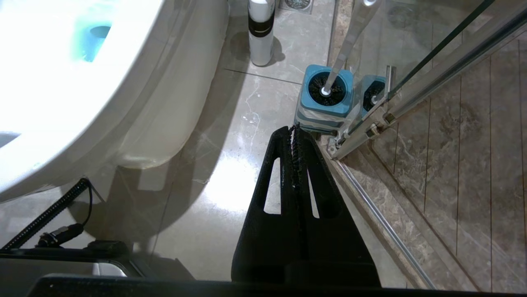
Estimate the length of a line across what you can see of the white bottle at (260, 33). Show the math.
Actual size ≈ 5.7 cm
Edges: (248, 33), (273, 33)
Size in the image = 273 − 248 = 25 px
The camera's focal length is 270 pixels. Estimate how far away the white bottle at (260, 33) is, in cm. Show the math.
Distance from the camera = focal length × actual size ÷ size in the image = 270 × 5.7 ÷ 25 = 61.6 cm
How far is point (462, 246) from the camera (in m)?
0.63
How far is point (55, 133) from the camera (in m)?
0.27
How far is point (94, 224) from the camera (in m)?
0.64
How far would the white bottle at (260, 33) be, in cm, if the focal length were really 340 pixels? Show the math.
Distance from the camera = focal length × actual size ÷ size in the image = 340 × 5.7 ÷ 25 = 77.5 cm
